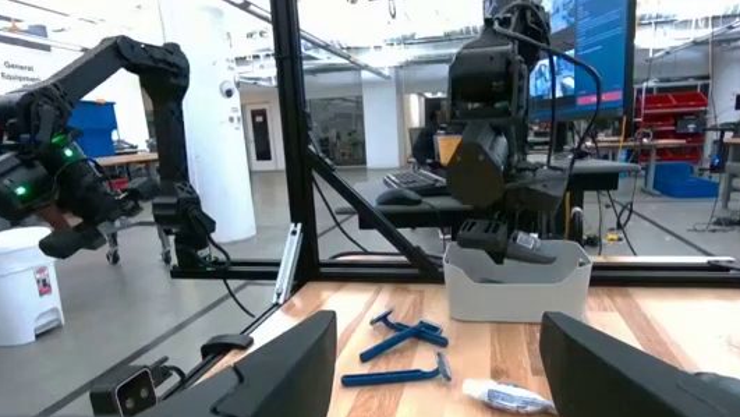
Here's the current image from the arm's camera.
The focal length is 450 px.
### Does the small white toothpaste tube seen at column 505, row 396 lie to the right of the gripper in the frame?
Yes.

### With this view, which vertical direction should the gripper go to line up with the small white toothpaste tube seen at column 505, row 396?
Down.

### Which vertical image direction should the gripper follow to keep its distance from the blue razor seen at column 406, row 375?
Up.

